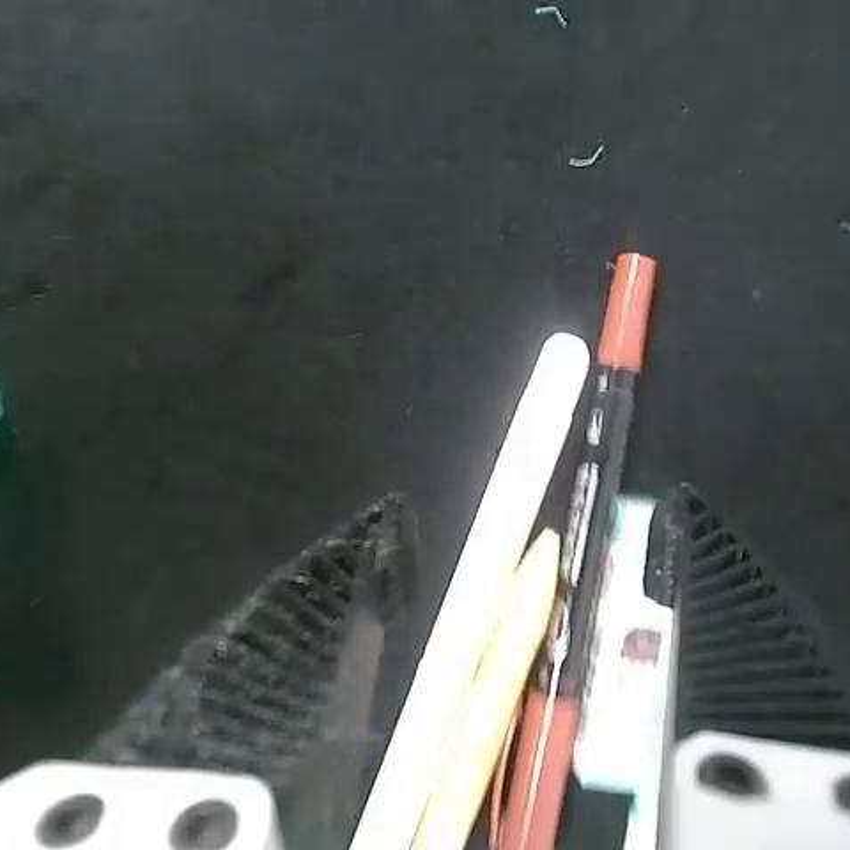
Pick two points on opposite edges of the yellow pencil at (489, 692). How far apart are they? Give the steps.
Actual size ~ 1.1 cm
Endpoints: (470, 685), (518, 704)
Apparent size = sqrt((518 - 470)**2 + (704 - 685)**2) = 52 px
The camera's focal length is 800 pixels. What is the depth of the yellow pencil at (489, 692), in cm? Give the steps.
Distance = focal length * actual size / apparent size = 800 * 1.1 / 52 = 16.9 cm
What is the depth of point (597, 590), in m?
0.181
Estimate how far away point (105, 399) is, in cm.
18.4
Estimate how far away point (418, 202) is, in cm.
18.8
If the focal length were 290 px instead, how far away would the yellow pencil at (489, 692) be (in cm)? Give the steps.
Distance = focal length * actual size / apparent size = 290 * 1.1 / 52 = 6.1 cm
